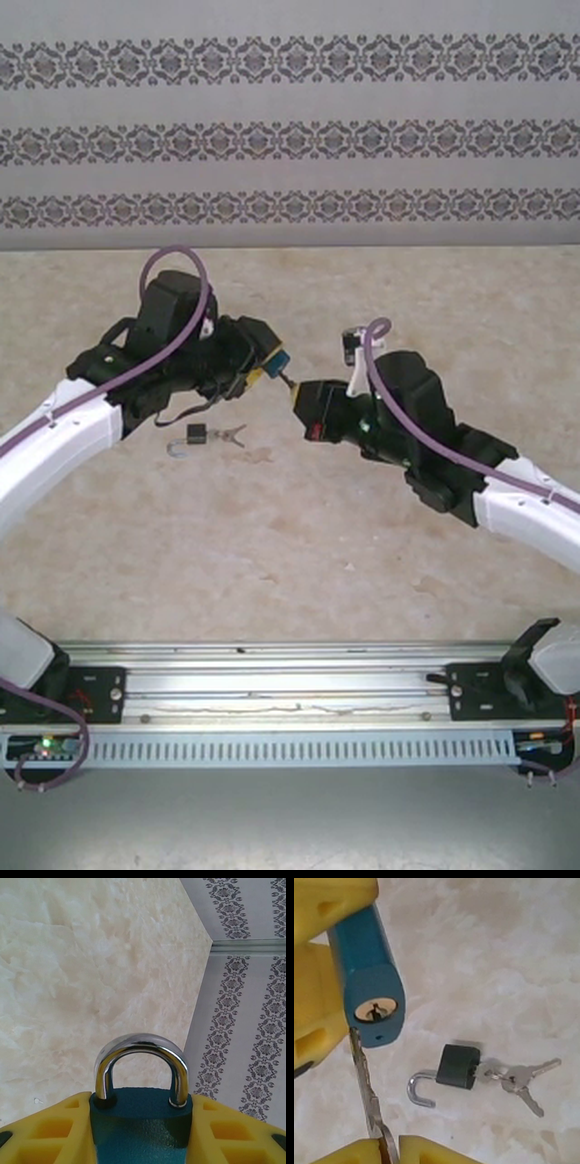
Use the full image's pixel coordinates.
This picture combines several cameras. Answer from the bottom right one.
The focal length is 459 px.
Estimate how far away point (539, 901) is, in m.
0.380
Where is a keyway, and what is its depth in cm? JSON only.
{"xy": [378, 1012], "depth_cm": 11.5}
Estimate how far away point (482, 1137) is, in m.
0.323
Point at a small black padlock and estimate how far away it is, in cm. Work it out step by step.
Location: (457, 1065)
Edge pixels: (453, 1087), (463, 1046)
Span in the image = sqrt((463 - 453)^2 + (1087 - 1046)^2) = 42 px
Actual span: about 3.2 cm
Distance from the camera = focal length * actual span / span in the image = 459 * 3.2 / 42 = 35.0 cm
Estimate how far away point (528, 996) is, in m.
0.349
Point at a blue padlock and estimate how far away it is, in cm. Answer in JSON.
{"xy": [363, 969], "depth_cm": 10.0}
